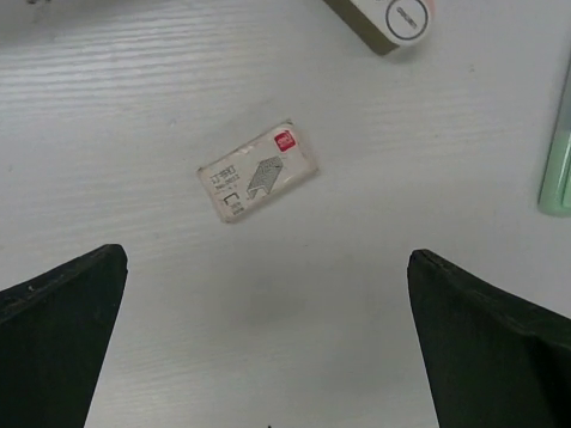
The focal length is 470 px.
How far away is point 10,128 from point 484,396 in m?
0.234

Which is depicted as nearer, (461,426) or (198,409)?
(461,426)

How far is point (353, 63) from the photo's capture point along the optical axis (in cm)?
24.2

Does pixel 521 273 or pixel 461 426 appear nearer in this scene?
pixel 461 426

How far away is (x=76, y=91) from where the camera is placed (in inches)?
8.99

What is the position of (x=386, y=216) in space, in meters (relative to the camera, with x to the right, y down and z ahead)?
(0.055, 0.001, 0.257)

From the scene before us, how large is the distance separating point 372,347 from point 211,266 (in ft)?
0.337

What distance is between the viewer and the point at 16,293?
0.332 feet

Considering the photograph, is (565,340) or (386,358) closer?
(565,340)

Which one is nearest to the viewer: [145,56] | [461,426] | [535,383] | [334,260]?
[535,383]

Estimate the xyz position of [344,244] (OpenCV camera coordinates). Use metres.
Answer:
(0.032, 0.016, 0.256)

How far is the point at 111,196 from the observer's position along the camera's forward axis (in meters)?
0.238

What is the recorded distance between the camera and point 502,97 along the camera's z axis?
10.01 inches

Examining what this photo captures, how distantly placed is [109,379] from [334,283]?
0.434 feet

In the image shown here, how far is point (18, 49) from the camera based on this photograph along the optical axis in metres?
0.222

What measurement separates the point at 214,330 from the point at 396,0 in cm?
19.0

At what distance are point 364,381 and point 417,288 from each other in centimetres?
14.9

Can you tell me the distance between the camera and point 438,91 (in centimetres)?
25.0

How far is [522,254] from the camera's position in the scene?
0.884 ft

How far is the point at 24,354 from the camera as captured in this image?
0.093 metres

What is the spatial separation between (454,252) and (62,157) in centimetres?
21.5

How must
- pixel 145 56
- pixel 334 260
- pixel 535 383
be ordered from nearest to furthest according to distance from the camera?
1. pixel 535 383
2. pixel 145 56
3. pixel 334 260

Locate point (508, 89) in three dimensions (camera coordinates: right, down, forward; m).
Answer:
(0.122, -0.069, 0.254)
